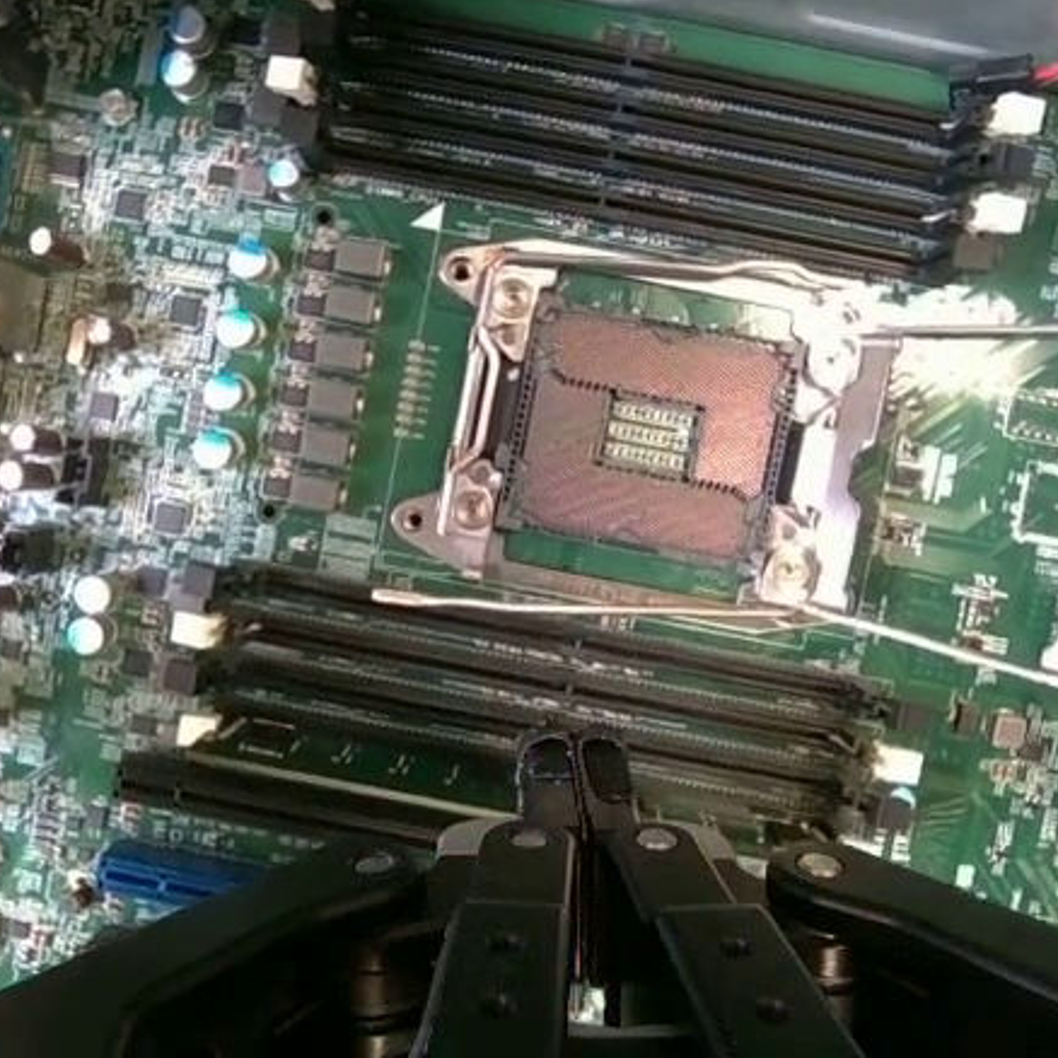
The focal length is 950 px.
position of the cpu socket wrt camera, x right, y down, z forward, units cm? 3.0, -1.3, 20.9
